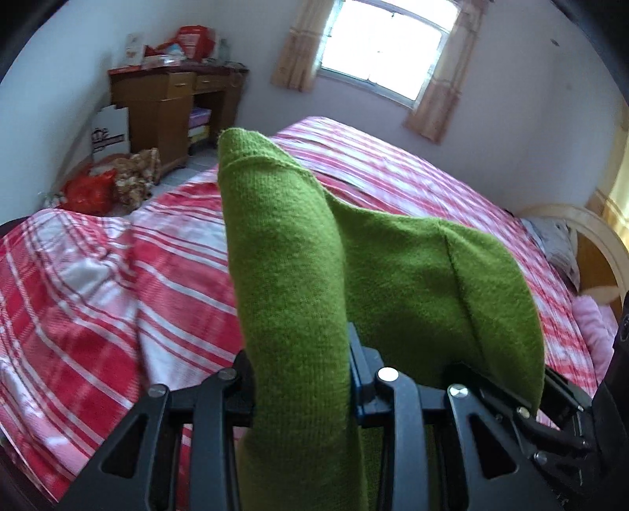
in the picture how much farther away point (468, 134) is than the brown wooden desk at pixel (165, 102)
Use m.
0.614 meters

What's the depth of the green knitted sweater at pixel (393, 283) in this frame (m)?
0.143 meters

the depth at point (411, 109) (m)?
1.671 meters

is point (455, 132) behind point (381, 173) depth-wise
yes

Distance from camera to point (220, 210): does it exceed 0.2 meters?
yes

